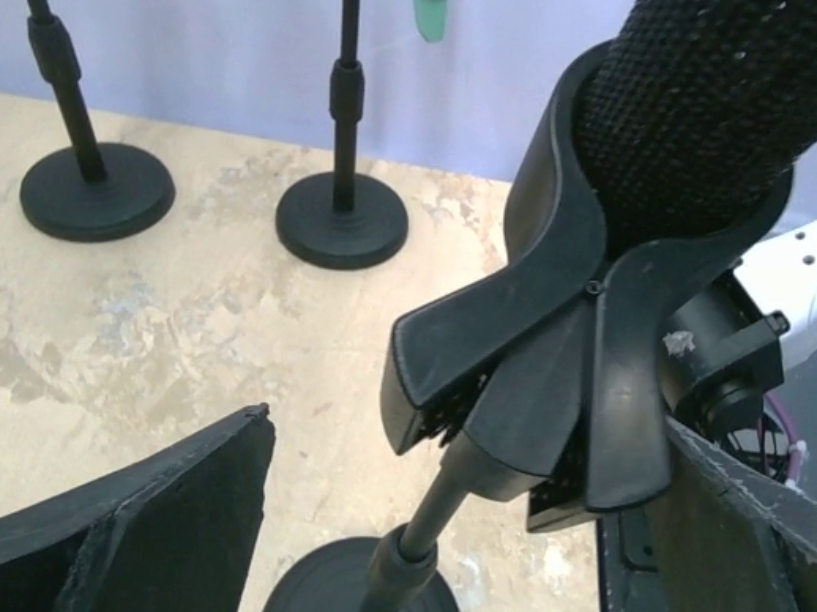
Looking at the image, how far left or right of the fingertips is the microphone seen at <776, 18>, in centimeters? Answer in a sentence.
It's 4.8cm right.
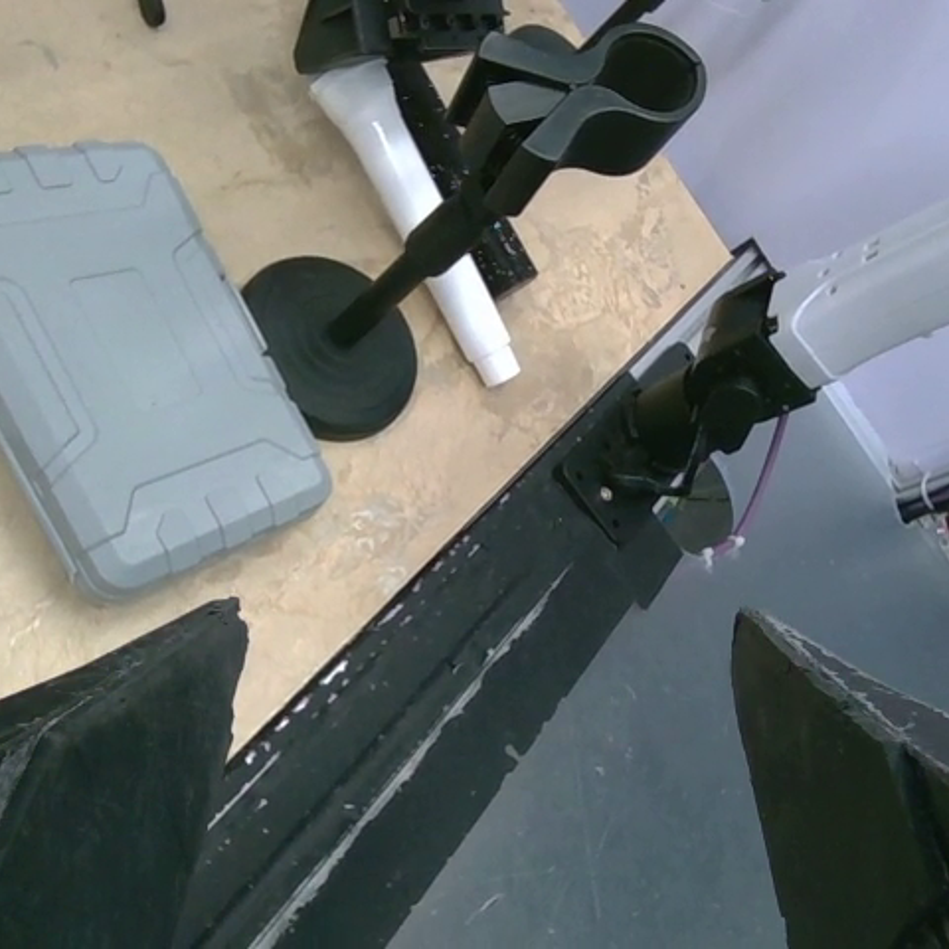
Looking at the image, how far left or right of the fingertips is the clip stand seen at <560, 107>, in centimeters? Answer in a sentence.
It's 1.8cm right.
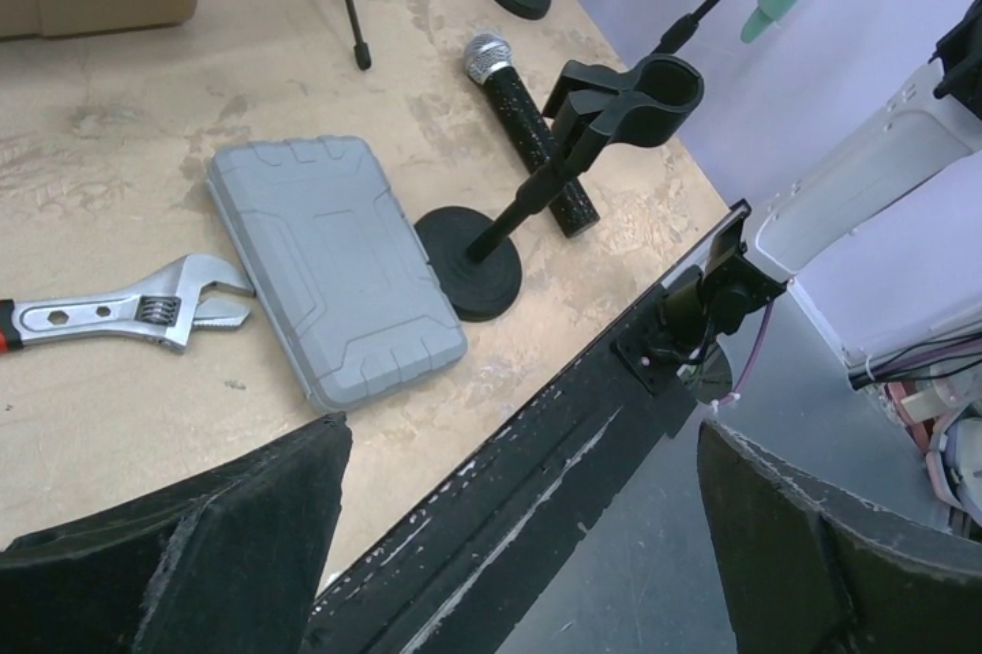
Looking at the image, how far left or right of the fingertips is the clip stand seen at <629, 108>, in centimeters? Answer in a sentence.
It's 5.1cm right.
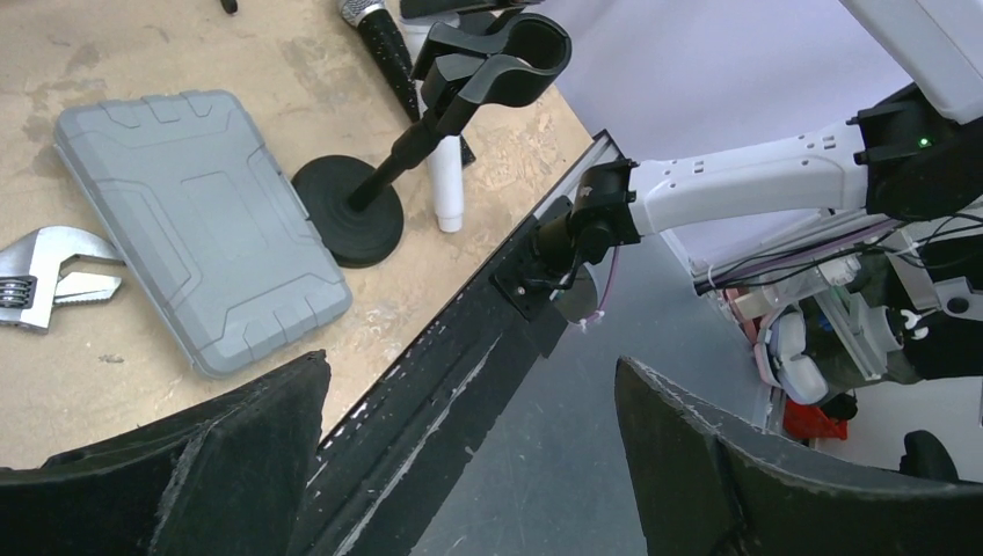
Looking at the image, how far left or right of the fingertips is the clip stand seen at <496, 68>, in centimeters? Answer in a sentence.
It's 0.7cm right.
